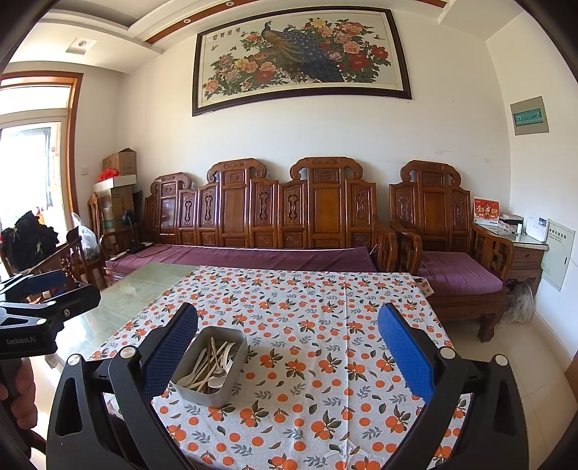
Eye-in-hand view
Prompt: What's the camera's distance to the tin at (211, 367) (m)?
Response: About 0.442 m.

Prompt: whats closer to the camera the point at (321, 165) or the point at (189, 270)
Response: The point at (189, 270) sits closer.

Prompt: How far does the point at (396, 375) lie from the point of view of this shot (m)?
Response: Approximately 0.392 m.

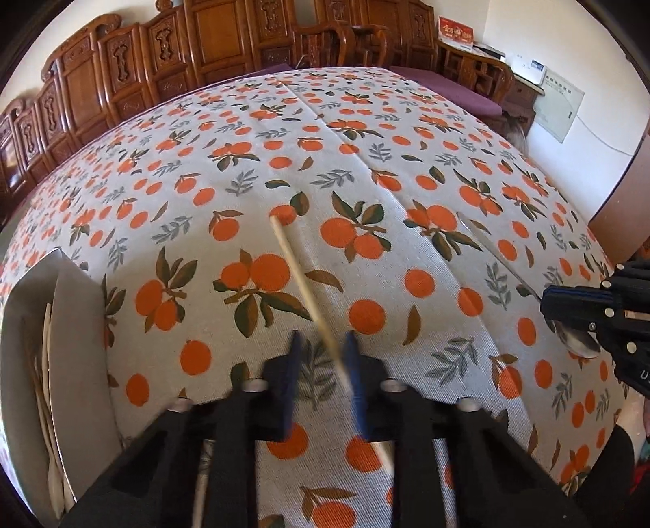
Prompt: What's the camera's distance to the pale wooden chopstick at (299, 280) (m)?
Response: About 0.149 m.

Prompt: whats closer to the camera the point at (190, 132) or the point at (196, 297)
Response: The point at (196, 297) sits closer.

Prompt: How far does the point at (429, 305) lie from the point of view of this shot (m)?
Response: Approximately 0.141 m.

